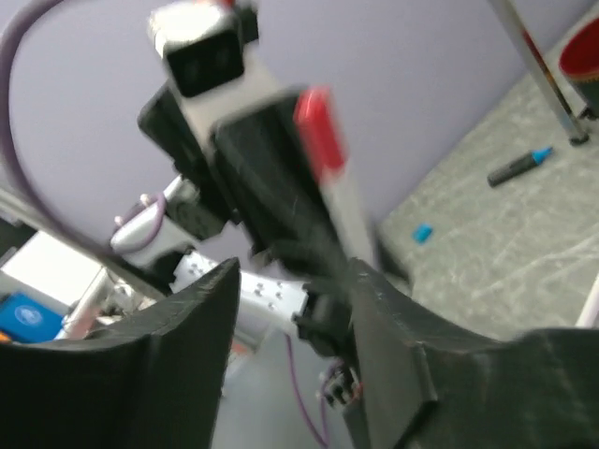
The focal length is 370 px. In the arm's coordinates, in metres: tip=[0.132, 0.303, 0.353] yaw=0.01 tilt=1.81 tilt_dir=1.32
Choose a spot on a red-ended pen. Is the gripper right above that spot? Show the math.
Red-ended pen: at (314, 119)
Spot straight below the gripper: below the picture
Error right in the picture ≈ 0.047 m
Error up in the picture ≈ 0.015 m
Picture right, in the arm's axes = (cos(yaw), sin(yaw)) = (cos(0.01), sin(0.01)) = (1.000, 0.010)
Picture up, in the arm's axes = (-sin(yaw), cos(yaw)) = (-0.010, 1.000)
Move = error right * picture right + error up * picture up = 0.047 * (1.000, 0.010) + 0.015 * (-0.010, 1.000) = (0.047, 0.015) m
Target = tip + move = (0.132, 0.303) + (0.047, 0.015) = (0.179, 0.318) m
Distance to move = sqrt(0.047^2 + 0.015^2) = 0.049 m
Lined up (within 0.02 m)? 0.049 >= 0.02, so no
